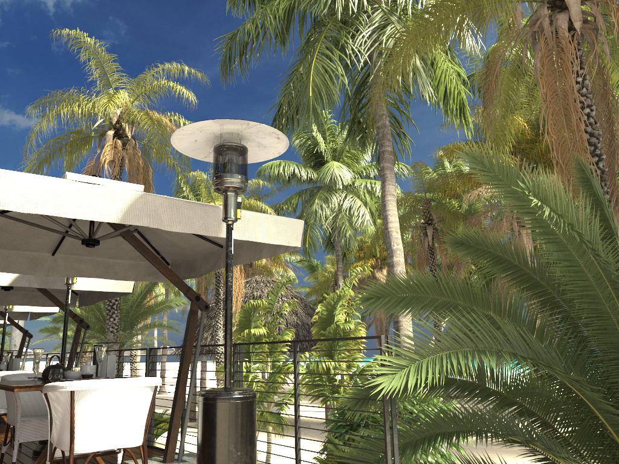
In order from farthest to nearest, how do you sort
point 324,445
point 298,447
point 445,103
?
point 445,103 → point 324,445 → point 298,447

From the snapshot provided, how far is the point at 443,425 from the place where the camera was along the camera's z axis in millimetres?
3758

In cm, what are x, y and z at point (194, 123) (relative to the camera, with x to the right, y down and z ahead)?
(-63, -54, 294)

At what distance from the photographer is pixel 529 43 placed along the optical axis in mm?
8842

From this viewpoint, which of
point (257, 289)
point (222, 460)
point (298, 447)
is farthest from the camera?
point (257, 289)

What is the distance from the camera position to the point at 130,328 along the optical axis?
59.6ft

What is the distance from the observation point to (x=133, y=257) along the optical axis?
5.53 metres

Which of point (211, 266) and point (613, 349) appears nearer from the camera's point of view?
point (613, 349)

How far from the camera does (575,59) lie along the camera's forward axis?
6.25 metres

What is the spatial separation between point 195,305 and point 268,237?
124 cm

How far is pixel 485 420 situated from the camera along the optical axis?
12.7ft

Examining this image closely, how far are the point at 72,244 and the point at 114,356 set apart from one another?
153cm

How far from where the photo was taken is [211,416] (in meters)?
2.71

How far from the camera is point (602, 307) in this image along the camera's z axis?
13.7 ft

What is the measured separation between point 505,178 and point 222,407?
2.99 m

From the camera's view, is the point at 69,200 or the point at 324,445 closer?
the point at 69,200

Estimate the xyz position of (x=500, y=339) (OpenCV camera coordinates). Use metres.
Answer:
(1.25, 0.77, 3.51)

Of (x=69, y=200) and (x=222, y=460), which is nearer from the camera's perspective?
(x=222, y=460)

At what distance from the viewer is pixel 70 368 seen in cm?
700

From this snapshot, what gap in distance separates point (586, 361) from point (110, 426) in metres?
3.73

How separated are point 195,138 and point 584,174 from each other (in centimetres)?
407

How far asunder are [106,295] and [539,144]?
49.2 ft

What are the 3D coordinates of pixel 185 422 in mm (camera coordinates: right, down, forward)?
(-1008, 1634, 4370)
